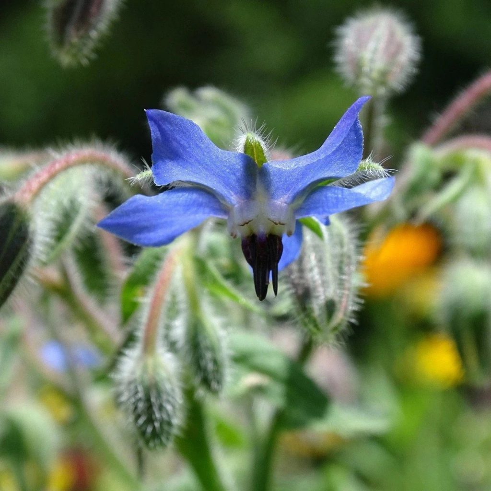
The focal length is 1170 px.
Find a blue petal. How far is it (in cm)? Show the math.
Location: (161, 216)
Opposite edges: (101, 227), (220, 203)
Size in the image = sqrt((220 - 101)^2 + (227 - 203)^2) = 121 px
True size: about 1.0 cm
Depth = focal length * true size / size in the image = 1170 * 1.0 / 121 = 9.7 cm
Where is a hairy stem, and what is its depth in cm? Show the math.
Location: (66, 165)
Opposite edges: (15, 193), (121, 158)
Size in the image = sqrt((121 - 15)^2 + (193 - 158)^2) = 112 px
True size: about 1.1 cm
Depth = focal length * true size / size in the image = 1170 * 1.1 / 112 = 11.5 cm
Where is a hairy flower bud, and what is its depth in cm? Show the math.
Location: (326, 279)
Opposite edges: (320, 338), (333, 216)
Size in the image = sqrt((333 - 320)^2 + (338 - 216)^2) = 123 px
True size: about 1.1 cm
Depth = focal length * true size / size in the image = 1170 * 1.1 / 123 = 10.5 cm
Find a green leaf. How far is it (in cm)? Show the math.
Location: (280, 379)
Opposite edges: (232, 334), (320, 417)
Size in the image = sqrt((320 - 232)^2 + (417 - 334)^2) = 121 px
True size: about 1.3 cm
Depth = focal length * true size / size in the image = 1170 * 1.3 / 121 = 12.6 cm
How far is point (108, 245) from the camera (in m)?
0.139
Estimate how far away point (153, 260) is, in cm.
12.2
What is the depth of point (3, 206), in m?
0.111
